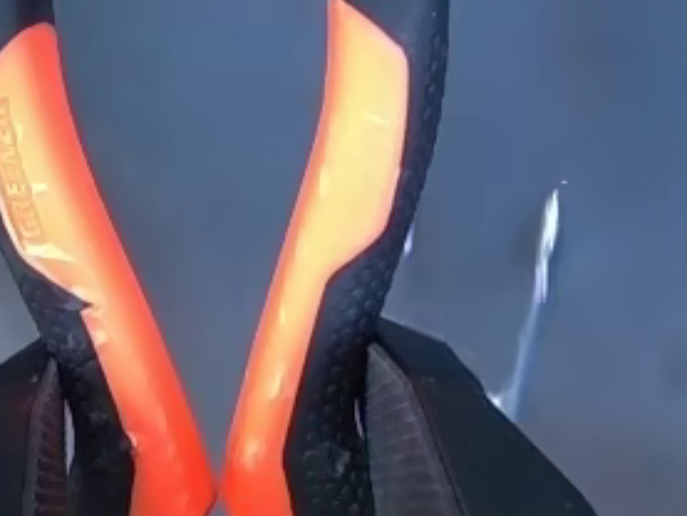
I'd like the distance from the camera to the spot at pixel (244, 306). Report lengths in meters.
0.252 meters
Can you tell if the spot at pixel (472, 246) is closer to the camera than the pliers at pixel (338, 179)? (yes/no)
No
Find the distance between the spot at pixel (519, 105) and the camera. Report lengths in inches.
7.3 inches
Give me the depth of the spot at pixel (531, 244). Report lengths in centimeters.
19.9 centimeters
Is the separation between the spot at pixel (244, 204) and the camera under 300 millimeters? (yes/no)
Yes
